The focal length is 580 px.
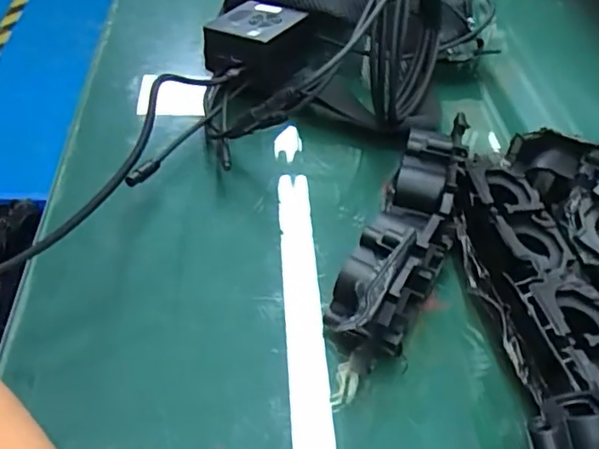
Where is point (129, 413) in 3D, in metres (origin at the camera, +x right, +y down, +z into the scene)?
(-0.096, 0.107, 0.326)

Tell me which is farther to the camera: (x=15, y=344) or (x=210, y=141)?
(x=210, y=141)

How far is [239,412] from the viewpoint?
0.331 meters

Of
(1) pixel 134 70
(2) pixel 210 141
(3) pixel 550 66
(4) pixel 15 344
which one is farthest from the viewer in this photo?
(3) pixel 550 66

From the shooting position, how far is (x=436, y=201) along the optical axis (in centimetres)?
42.1

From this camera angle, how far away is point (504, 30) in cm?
121.0

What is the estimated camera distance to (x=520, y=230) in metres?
0.395

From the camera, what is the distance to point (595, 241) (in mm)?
396

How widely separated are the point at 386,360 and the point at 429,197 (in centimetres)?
12.8

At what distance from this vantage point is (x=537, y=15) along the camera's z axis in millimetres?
995

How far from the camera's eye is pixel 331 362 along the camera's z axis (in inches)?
16.17

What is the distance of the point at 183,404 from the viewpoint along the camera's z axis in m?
0.329

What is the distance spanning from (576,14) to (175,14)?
63.0 centimetres

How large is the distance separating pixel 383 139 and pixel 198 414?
0.290 m

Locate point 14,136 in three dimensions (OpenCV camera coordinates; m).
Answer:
(-0.801, -0.248, 1.611)

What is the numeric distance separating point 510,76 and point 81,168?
96.2 cm

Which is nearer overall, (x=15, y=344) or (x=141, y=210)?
(x=15, y=344)

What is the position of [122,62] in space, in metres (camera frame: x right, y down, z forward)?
(-0.171, -0.157, 0.559)

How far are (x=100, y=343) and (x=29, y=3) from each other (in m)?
2.043

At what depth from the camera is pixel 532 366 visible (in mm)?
352

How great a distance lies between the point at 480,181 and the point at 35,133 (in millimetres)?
1529

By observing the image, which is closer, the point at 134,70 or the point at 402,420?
the point at 402,420

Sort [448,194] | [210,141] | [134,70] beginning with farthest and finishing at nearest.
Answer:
1. [134,70]
2. [210,141]
3. [448,194]
